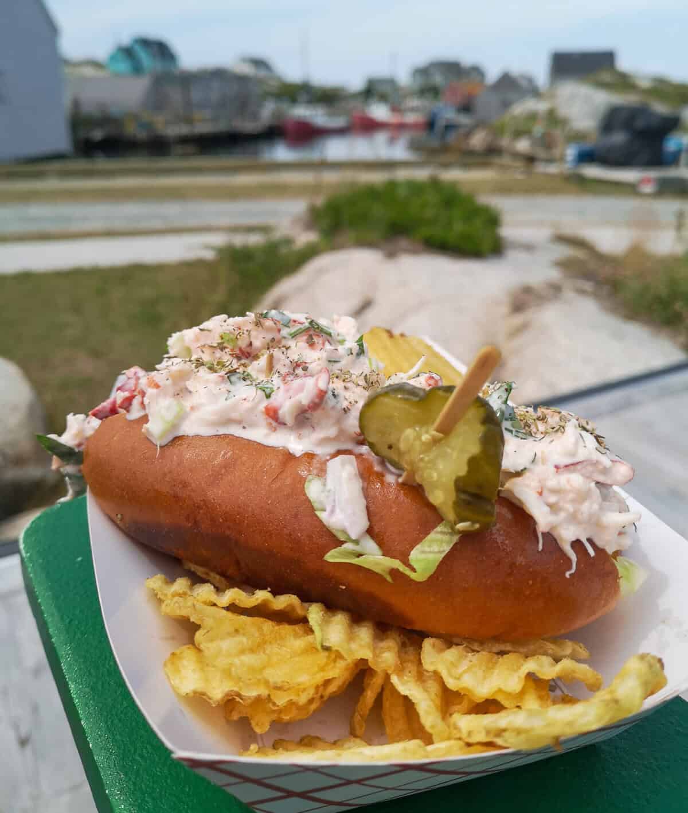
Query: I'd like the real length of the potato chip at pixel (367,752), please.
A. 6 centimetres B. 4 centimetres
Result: A
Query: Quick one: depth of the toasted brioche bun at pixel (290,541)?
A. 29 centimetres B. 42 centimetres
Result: A
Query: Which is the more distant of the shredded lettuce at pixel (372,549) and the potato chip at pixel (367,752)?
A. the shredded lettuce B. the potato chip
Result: A
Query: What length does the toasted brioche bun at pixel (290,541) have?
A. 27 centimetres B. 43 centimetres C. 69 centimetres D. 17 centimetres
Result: D
